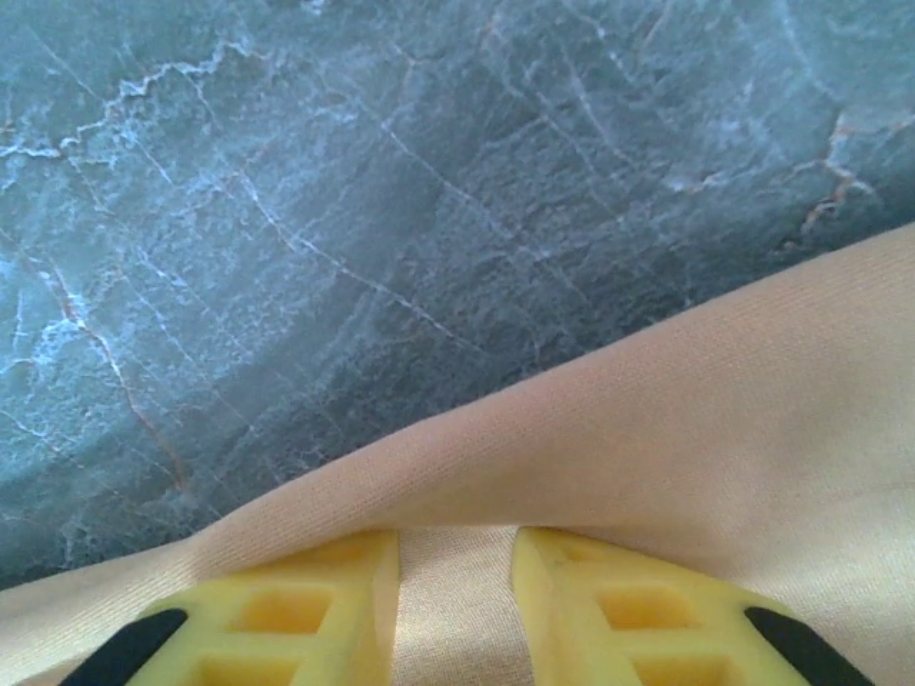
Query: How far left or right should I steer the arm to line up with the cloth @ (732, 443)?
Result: Right: 3.4 centimeters
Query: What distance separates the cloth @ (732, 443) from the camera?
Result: ~7.1 centimeters
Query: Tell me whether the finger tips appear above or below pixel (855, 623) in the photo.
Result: Above
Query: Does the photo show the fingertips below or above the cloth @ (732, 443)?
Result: Below
